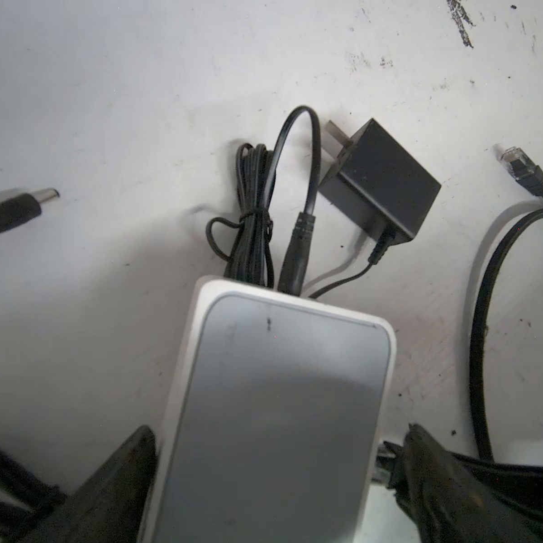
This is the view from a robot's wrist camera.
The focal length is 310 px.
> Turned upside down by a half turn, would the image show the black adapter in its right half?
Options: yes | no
no
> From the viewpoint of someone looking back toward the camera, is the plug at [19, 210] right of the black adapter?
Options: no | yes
yes
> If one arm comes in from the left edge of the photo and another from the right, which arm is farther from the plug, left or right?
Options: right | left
right
